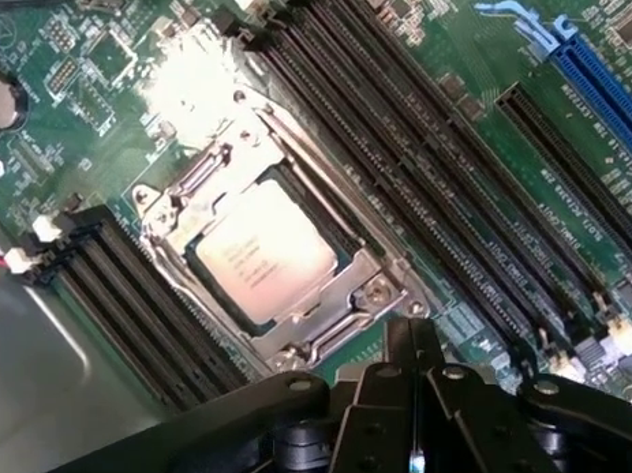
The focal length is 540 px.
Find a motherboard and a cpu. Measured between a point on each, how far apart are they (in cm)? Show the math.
Motherboard: at (199, 79), depth ≈ 18.8 cm
Cpu: at (262, 255), depth ≈ 18.5 cm
Offset across the image ≈ 6.5 cm
Depth offset = 18.8 − 18.5 = 0.3 cm
Distance = √(offset across the image² + depth offset²) = √(6.5² + 0.3²) = 6.5 cm
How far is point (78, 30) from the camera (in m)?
0.197
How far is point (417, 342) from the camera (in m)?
0.132
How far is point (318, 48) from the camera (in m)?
0.173
